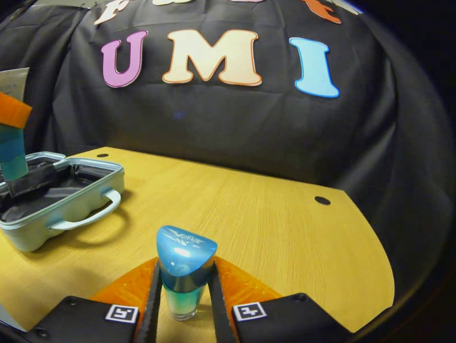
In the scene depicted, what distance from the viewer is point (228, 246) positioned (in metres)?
0.33

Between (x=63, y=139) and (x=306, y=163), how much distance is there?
1367 millimetres

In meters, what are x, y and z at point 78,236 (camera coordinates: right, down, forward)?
(-0.279, 0.143, 0.243)

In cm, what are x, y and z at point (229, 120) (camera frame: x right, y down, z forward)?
(1.4, -22.7, 69.3)

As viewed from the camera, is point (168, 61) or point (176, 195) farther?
point (168, 61)

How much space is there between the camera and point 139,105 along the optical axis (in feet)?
2.31

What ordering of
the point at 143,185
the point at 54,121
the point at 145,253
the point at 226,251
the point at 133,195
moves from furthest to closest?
1. the point at 54,121
2. the point at 143,185
3. the point at 133,195
4. the point at 226,251
5. the point at 145,253

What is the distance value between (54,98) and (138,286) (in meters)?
1.31

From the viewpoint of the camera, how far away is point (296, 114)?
651 mm

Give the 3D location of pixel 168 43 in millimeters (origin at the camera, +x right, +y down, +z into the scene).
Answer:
(-212, -645, 586)

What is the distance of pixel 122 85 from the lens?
667 millimetres

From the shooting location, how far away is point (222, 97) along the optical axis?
0.66m

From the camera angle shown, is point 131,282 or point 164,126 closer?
point 131,282

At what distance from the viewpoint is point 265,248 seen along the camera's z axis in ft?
1.09

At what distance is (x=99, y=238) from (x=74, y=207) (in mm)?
85

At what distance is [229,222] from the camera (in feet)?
1.33

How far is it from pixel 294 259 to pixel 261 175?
48.7 cm

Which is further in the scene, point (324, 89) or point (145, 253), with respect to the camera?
point (324, 89)

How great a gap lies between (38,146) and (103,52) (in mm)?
745

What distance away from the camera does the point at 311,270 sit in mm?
279

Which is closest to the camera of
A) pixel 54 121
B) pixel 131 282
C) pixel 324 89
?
pixel 131 282

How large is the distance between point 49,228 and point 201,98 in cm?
68.7

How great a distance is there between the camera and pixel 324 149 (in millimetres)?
680
